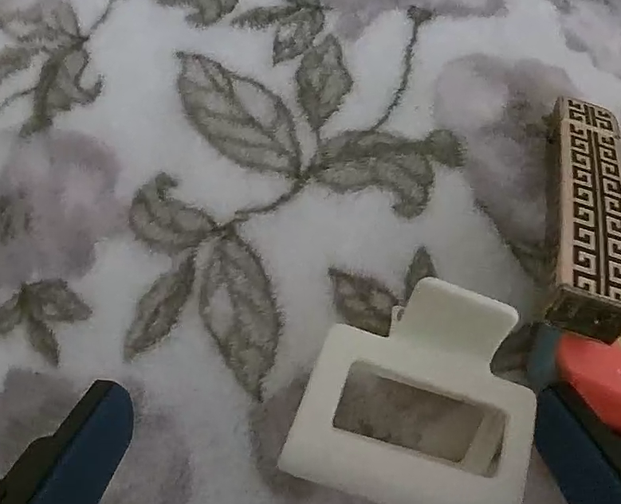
Quick one: the patterned brown box located at (x=593, y=209) or pixel (x=345, y=273), which is farther out from the camera? Pixel (x=345, y=273) is the more distant one.
What's the range from the camera to pixel (x=345, y=190)? 137 millimeters or so.
What depth does the camera see pixel (x=540, y=198) at? I'd estimate 137 millimeters.
between pixel (x=291, y=338) and pixel (x=487, y=322) which is further from camera The more distant is pixel (x=291, y=338).
